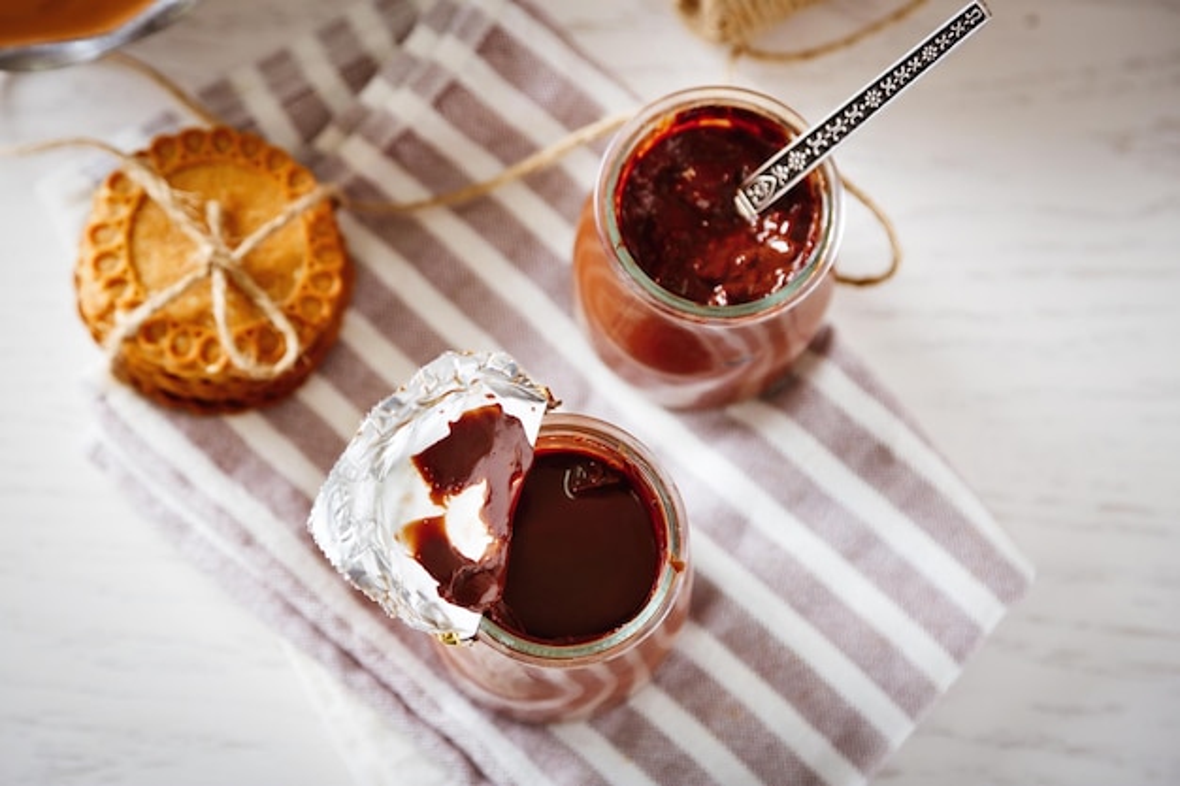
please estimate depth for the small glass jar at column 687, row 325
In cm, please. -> 48
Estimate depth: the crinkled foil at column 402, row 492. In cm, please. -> 44
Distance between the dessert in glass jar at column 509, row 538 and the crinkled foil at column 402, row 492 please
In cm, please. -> 3
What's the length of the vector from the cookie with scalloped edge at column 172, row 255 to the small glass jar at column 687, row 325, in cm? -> 16
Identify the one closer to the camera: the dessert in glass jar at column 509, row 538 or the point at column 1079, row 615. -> dessert in glass jar at column 509, row 538
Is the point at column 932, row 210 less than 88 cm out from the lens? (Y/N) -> Y
